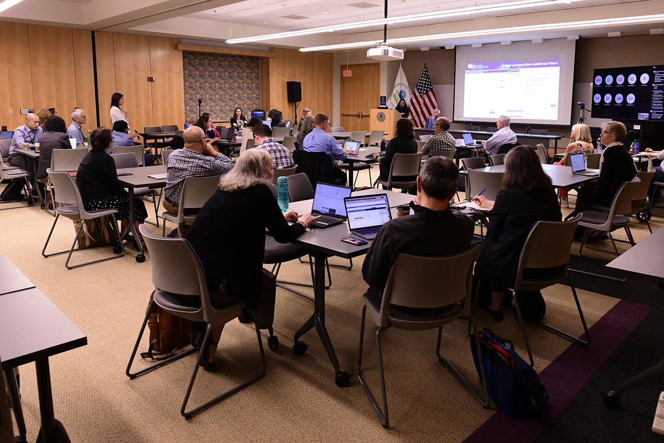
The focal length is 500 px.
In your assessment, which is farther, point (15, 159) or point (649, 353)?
point (15, 159)

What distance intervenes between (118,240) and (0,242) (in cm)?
151

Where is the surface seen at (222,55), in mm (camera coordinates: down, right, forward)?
(-4646, -3067, 14006)

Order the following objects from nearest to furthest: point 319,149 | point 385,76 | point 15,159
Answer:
point 319,149, point 15,159, point 385,76

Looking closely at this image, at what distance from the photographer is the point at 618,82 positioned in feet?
34.9

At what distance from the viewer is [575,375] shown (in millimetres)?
2820

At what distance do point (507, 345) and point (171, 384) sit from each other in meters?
1.86

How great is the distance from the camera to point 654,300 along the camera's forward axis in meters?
3.85

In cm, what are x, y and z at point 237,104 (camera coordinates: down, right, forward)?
(-340, -274, 1450)

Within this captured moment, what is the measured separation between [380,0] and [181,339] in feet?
26.9

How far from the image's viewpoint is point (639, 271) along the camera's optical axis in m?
2.17

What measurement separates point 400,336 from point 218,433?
139 cm

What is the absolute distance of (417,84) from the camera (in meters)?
14.2

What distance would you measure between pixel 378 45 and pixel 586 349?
8.72 m

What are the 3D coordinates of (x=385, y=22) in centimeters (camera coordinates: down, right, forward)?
(-332, 90, 828)

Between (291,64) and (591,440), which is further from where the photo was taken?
(291,64)

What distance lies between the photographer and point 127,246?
532 centimetres

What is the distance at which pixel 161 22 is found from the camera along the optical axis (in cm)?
1155

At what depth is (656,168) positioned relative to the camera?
660cm

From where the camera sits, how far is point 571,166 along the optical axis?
589 cm

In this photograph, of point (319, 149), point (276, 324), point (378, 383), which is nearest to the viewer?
point (378, 383)

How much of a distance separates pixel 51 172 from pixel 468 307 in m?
3.99

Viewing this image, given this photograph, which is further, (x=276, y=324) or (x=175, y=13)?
(x=175, y=13)
